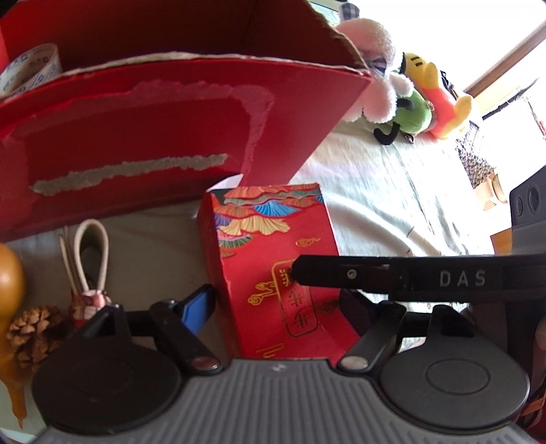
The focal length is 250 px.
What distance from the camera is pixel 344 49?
11.7 cm

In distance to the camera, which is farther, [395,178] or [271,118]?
[395,178]

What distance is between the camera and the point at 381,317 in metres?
0.088

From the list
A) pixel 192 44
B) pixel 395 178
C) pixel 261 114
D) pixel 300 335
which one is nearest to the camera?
pixel 261 114

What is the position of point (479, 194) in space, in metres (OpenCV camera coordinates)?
(1.564, -0.263, 1.553)

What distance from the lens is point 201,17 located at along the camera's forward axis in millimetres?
183

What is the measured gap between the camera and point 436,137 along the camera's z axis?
1.167 feet

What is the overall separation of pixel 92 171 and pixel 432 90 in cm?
42.6

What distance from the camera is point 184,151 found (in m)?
0.122

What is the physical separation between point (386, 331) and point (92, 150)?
0.142 meters

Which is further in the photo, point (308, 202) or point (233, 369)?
point (308, 202)

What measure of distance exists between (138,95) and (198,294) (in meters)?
0.095

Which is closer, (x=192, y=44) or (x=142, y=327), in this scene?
(x=142, y=327)

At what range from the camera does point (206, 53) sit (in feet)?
0.771

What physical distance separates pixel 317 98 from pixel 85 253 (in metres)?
0.182

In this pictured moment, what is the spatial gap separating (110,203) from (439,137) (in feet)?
1.495

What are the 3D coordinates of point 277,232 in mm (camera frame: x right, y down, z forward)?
(-2, 3, 152)

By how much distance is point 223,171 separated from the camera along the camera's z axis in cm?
15.8

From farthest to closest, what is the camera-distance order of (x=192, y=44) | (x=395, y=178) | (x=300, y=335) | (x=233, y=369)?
(x=395, y=178)
(x=192, y=44)
(x=300, y=335)
(x=233, y=369)

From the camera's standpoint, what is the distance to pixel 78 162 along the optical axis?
91mm

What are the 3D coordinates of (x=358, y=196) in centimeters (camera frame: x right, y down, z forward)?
(7.8, -3.1, 24.8)

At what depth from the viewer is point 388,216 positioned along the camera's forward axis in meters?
0.253

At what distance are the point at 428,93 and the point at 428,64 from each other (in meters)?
0.051
